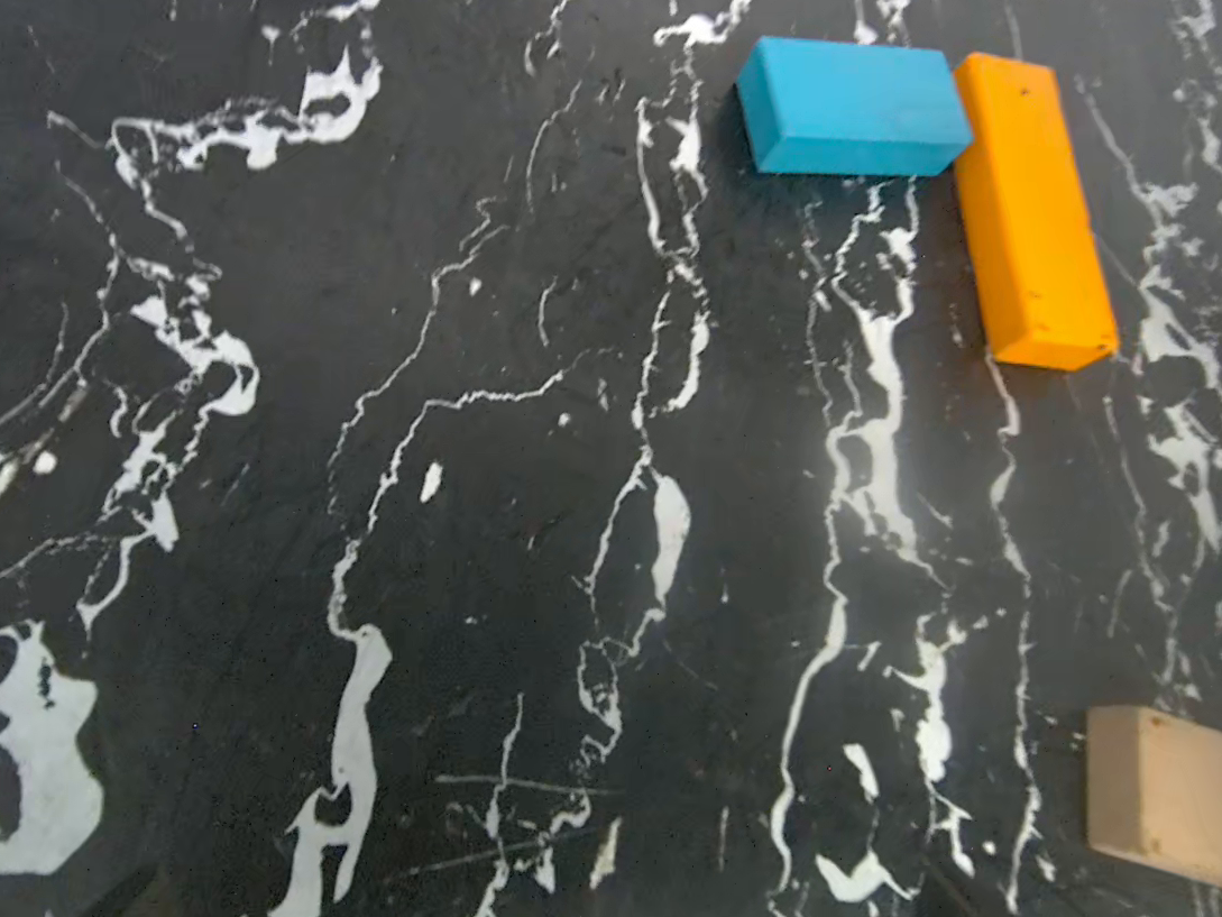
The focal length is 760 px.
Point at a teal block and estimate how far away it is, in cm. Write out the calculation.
Pixel: (844, 106)
Edge pixels: (742, 104), (964, 111)
Span in the image = sqrt((964 - 742)^2 + (111 - 104)^2) = 222 px
Real span: about 6.4 cm
Distance = focal length * real span / span in the image = 760 * 6.4 / 222 = 21.9 cm
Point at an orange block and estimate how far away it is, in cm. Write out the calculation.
Pixel: (1023, 208)
Edge pixels: (983, 54), (1060, 368)
Span in the image = sqrt((1060 - 983)^2 + (368 - 54)^2) = 323 px
Real span: about 9.0 cm
Distance = focal length * real span / span in the image = 760 * 9.0 / 323 = 21.2 cm
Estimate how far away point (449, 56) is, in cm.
19.4
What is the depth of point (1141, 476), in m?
0.206
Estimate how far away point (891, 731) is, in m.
0.169
